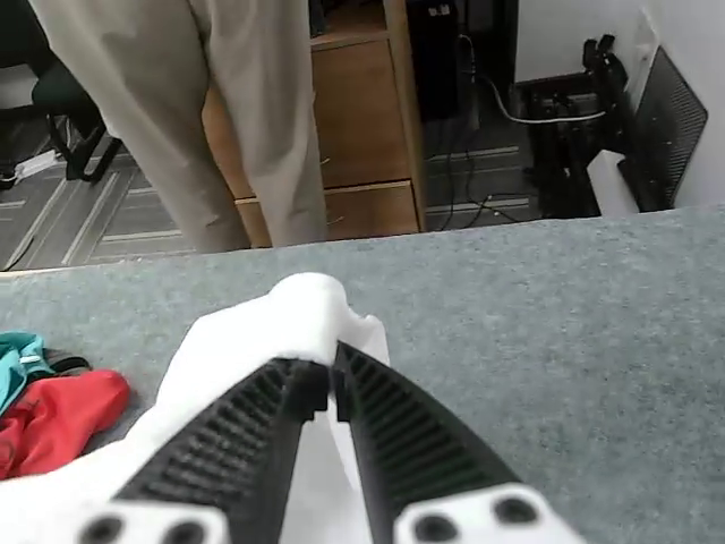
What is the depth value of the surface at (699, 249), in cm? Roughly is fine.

about 42cm

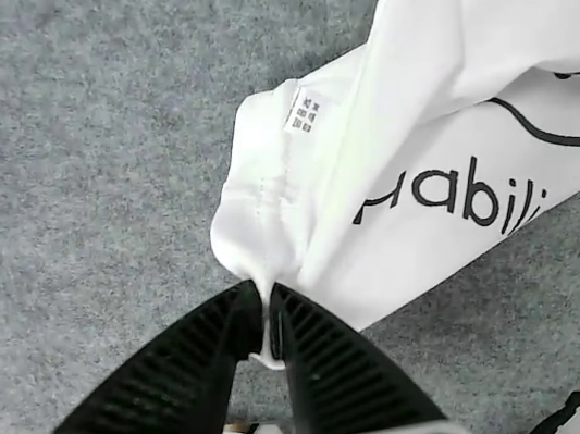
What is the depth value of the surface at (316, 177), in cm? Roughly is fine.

about 16cm

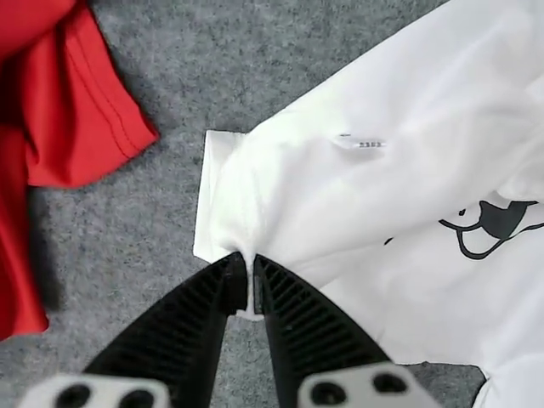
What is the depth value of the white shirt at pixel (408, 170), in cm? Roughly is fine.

about 15cm

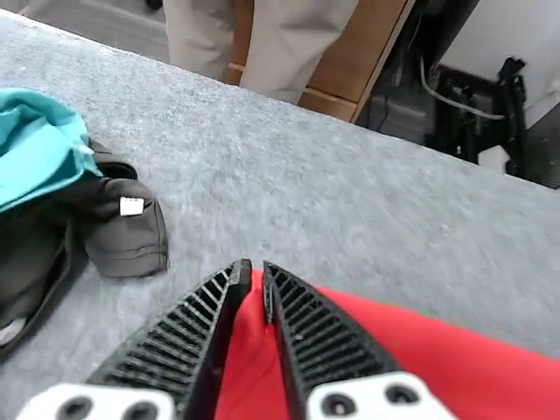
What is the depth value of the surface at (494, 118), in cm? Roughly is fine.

about 115cm

